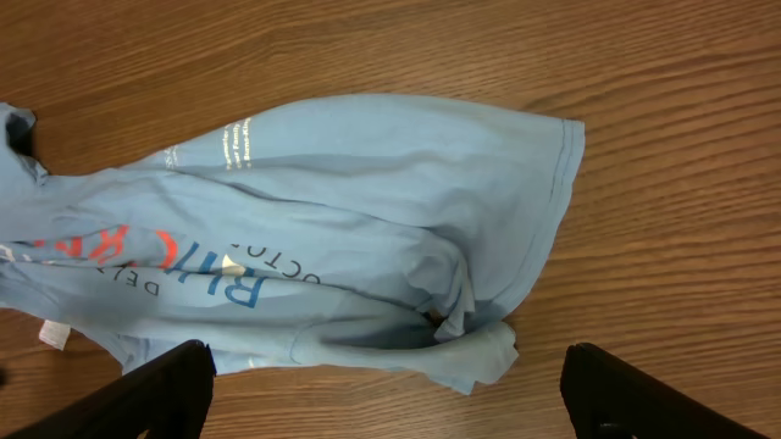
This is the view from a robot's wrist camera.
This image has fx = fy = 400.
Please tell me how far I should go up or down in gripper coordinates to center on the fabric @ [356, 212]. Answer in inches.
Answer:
It's 2.1 inches down.
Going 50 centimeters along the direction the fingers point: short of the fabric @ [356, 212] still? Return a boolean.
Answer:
false
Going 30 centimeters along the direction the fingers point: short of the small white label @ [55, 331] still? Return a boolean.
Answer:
false
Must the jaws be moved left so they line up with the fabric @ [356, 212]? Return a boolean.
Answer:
true
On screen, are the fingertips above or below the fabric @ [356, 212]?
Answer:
The fingertips appear below the fabric @ [356, 212] in the image.
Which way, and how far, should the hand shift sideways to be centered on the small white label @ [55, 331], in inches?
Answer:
Close to 12.0 inches to the left.
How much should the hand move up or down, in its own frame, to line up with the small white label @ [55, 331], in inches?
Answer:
You'd move 6.8 inches down.
